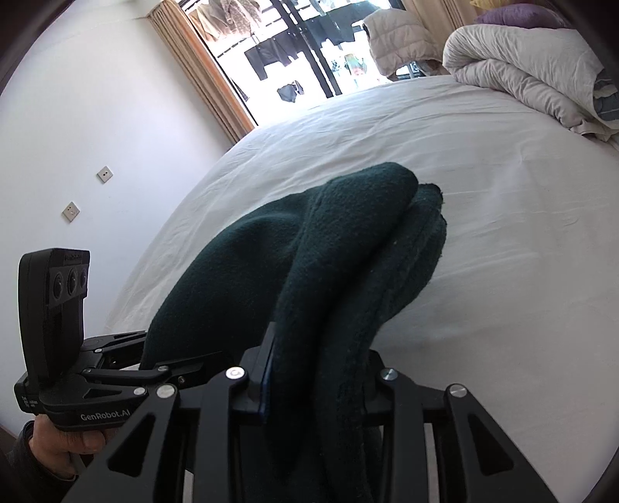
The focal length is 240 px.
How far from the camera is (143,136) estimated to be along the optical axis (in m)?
1.223

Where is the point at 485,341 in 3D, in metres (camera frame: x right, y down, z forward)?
(0.143, 0.059, 0.148)

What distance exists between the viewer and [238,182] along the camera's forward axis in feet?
2.095

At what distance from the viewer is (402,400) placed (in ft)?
0.207

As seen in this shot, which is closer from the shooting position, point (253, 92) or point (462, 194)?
point (462, 194)

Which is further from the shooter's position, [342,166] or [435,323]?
[342,166]

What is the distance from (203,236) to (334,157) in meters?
0.338

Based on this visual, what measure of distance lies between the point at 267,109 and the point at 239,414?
3.720 meters

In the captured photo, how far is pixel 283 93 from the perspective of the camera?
286.0 centimetres

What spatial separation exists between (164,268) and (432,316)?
53.5 cm

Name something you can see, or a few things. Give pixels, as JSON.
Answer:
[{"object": "garment", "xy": [340, 240]}, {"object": "white wall", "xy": [96, 116]}, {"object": "window", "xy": [293, 50]}]

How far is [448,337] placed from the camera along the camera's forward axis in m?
0.167

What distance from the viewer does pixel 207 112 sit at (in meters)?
1.810

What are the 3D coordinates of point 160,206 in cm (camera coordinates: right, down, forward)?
(-105.4, -44.6, 141.5)

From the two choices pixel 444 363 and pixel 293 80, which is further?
pixel 293 80

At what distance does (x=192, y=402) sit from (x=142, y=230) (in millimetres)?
1626

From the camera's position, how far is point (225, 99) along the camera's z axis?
1.739 meters

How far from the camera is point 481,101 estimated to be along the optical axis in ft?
1.494
